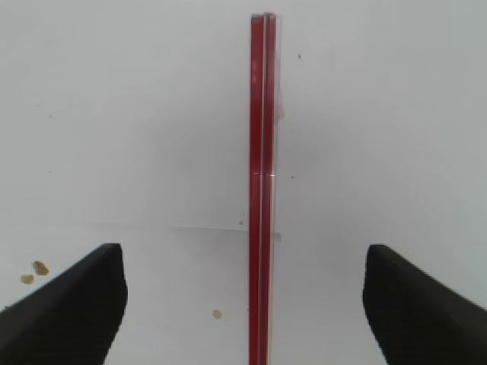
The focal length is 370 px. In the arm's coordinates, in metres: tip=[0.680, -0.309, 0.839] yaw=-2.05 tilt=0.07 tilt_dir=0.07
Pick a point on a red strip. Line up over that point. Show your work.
Red strip: pixel (257, 20)
Where the gripper would land: (249, 196)
Error right in the image: about 0.003 m
Error up in the image: about 0.079 m
Image right, in the arm's axes = (cos(yaw), sin(yaw)) = (cos(-2.05), sin(-2.05)) = (-0.461, -0.887)
Image up, in the arm's axes = (-sin(yaw), cos(yaw)) = (0.887, -0.461)
Move = error right * image right + error up * image up = 0.003 * (-0.461, -0.887) + 0.079 * (0.887, -0.461) = (0.069, -0.039) m
New position = tip + move = (0.680, -0.309) + (0.069, -0.039) = (0.749, -0.348) m
Length of the move = sqrt(0.069^2 + (-0.039)^2) = 0.079 m
Lined up before moving (within 0.02 m)? 0.079 >= 0.02, so no
